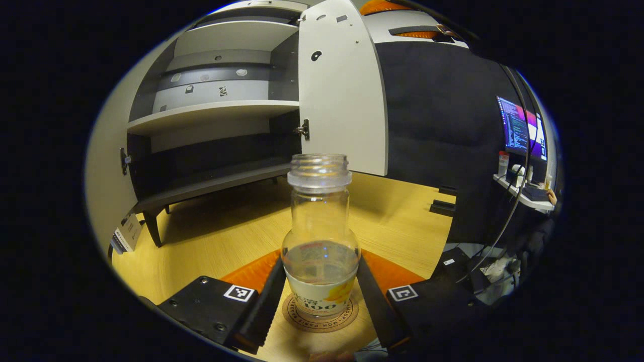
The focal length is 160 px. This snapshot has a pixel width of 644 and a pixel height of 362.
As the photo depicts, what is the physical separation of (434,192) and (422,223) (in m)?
0.245

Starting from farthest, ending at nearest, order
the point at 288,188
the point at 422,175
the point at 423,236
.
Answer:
the point at 422,175 > the point at 288,188 > the point at 423,236

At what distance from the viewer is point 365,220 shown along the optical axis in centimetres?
37.9

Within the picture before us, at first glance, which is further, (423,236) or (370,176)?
(370,176)

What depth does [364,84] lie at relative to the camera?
0.236 metres

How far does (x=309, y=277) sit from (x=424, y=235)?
0.315 metres

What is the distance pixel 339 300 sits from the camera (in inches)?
4.17

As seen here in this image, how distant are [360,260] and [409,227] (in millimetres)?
273

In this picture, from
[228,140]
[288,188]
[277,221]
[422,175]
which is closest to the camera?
[277,221]

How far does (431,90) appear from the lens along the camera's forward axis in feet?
2.335

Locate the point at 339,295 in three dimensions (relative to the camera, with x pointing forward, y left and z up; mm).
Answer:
(102, -15, -106)

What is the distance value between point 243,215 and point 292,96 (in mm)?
443

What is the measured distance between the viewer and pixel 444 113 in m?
0.717

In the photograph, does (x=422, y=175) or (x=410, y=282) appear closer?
(x=410, y=282)

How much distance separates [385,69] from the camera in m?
0.813

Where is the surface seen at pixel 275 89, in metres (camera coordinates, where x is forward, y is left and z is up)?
(0.494, 0.172, 0.404)

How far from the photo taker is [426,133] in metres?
0.872

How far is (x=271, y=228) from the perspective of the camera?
37.9cm

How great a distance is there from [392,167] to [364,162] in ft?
2.861

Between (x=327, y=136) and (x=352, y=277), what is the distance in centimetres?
31.7

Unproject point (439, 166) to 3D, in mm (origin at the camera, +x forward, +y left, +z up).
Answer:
(857, -786, 130)

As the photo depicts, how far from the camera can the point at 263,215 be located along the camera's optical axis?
1.439ft
